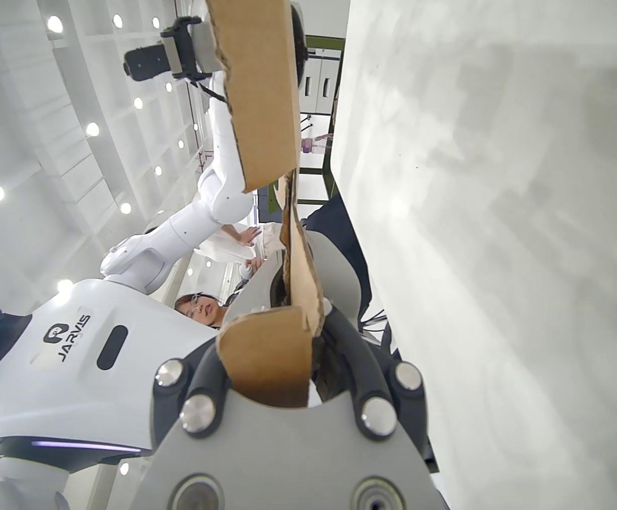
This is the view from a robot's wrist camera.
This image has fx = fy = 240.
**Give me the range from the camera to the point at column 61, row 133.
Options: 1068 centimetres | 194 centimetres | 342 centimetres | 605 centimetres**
342 centimetres

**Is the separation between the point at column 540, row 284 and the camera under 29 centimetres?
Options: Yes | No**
Yes

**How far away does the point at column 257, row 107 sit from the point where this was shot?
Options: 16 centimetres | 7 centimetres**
7 centimetres

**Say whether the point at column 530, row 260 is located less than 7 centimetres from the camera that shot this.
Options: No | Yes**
No

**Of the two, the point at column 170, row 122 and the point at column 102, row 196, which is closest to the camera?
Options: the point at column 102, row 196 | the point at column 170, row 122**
the point at column 102, row 196

